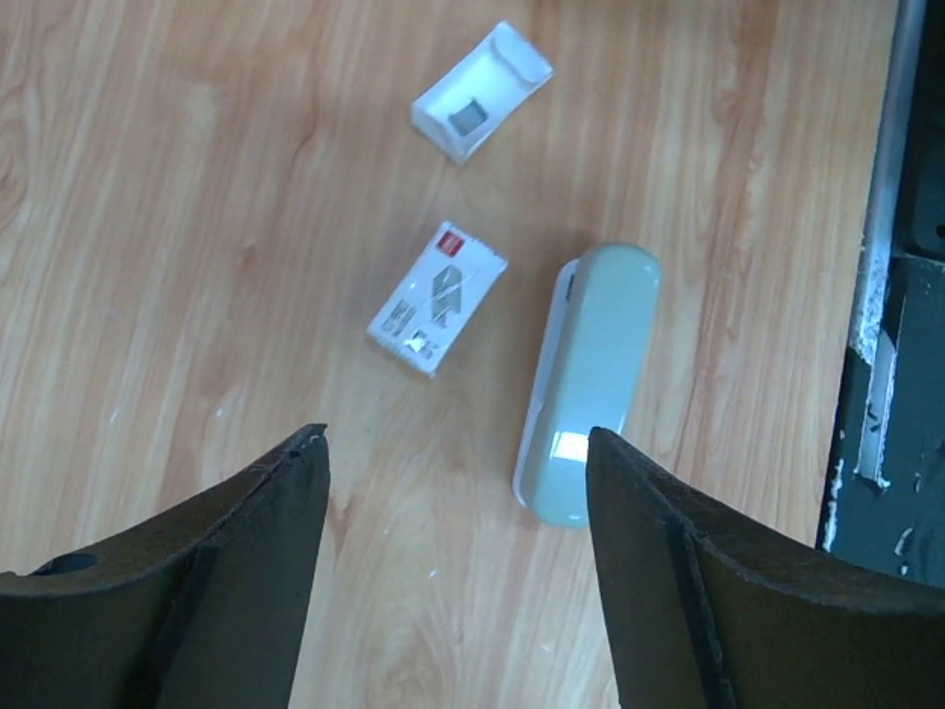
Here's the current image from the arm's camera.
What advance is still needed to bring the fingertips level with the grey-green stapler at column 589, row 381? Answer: The approach depth from the fingertips to the grey-green stapler at column 589, row 381 is about 60 millimeters.
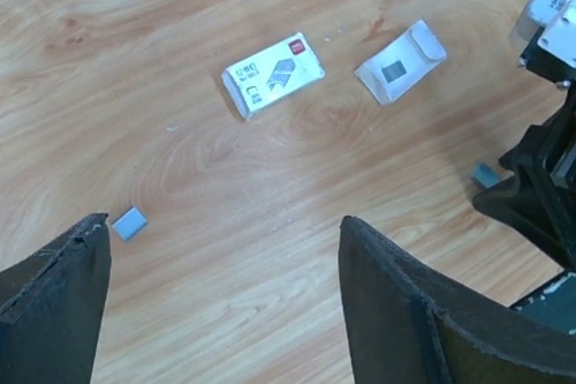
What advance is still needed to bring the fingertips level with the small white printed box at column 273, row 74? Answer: The approach depth from the fingertips to the small white printed box at column 273, row 74 is about 175 millimeters.
